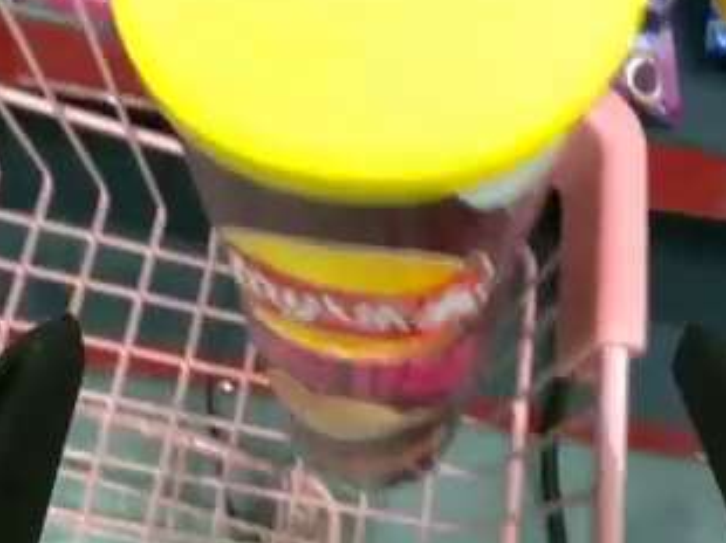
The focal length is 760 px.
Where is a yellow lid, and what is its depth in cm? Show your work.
Pixel: (371, 73)
Endpoints: (141, 73), (610, 73)
Size in pixels = 610 − 141 = 469 px
Real size ≈ 6.3 cm
Distance = focal length × real size / size in pixels = 760 × 6.3 / 469 = 10.2 cm
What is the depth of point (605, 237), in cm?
20.5
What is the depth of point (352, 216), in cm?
10.8
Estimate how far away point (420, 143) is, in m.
0.100
